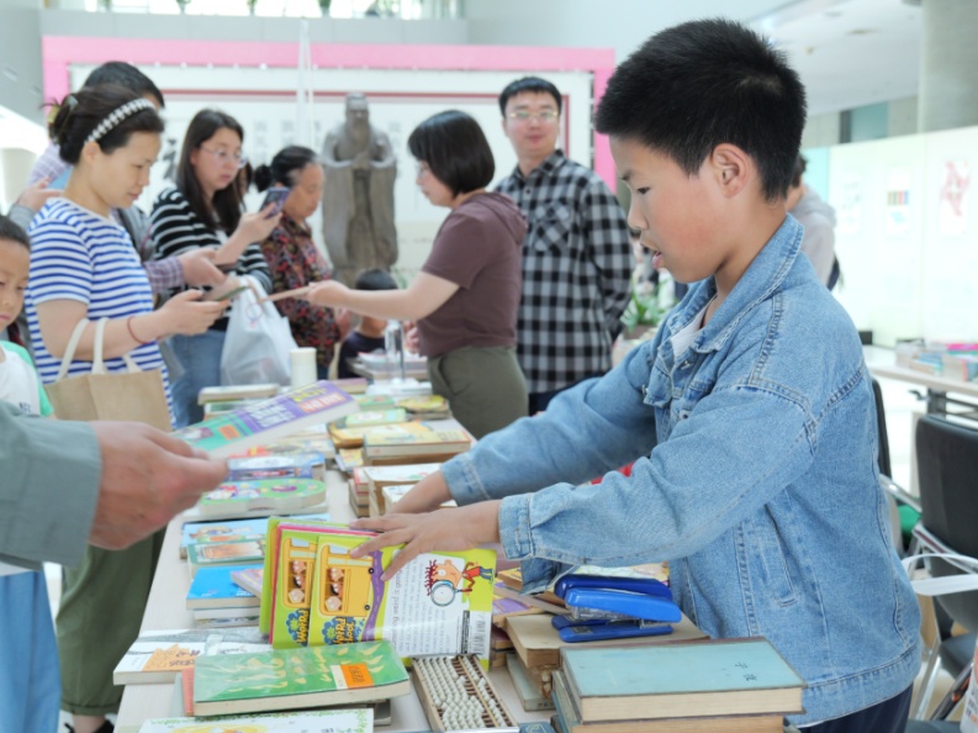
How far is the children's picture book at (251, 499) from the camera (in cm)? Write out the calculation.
Edges: (198, 503), (326, 494)
True size: about 23.5 cm
Apparent size = sqrt((326 - 198)^2 + (503 - 494)^2) = 128 px
Focal length: about 1050 px
Depth = focal length * true size / apparent size = 1050 * 23.5 / 128 = 192.8 cm
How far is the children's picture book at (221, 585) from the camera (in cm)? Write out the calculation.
Edges: (186, 602), (258, 599)
True size: about 9.8 cm
Apparent size = sqrt((258 - 186)^2 + (602 - 599)^2) = 72 px
Depth = focal length * true size / apparent size = 1050 * 9.8 / 72 = 142.9 cm
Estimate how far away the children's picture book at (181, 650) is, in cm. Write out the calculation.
Edges: (122, 657), (270, 648)
True size: about 18.0 cm
Apparent size = sqrt((270 - 122)^2 + (657 - 648)^2) = 148 px
Depth = focal length * true size / apparent size = 1050 * 18.0 / 148 = 127.7 cm
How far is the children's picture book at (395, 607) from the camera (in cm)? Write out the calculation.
Edges: (312, 589), (493, 608)
True size: about 21.1 cm
Apparent size = sqrt((493 - 312)^2 + (608 - 589)^2) = 182 px
Depth = focal length * true size / apparent size = 1050 * 21.1 / 182 = 121.7 cm
